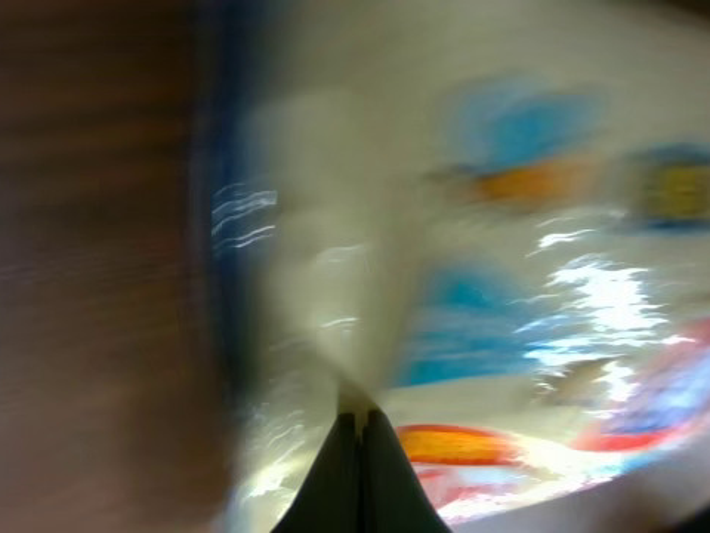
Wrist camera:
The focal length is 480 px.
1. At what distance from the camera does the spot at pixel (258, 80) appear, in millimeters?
69 millimeters.
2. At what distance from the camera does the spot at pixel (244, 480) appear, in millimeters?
111 millimeters.
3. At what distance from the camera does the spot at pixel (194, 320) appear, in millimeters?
85 millimeters.
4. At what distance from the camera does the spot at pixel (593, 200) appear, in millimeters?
110 millimeters.
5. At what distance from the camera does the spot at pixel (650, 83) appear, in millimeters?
99 millimeters.
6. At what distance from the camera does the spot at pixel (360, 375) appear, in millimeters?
108 millimeters.
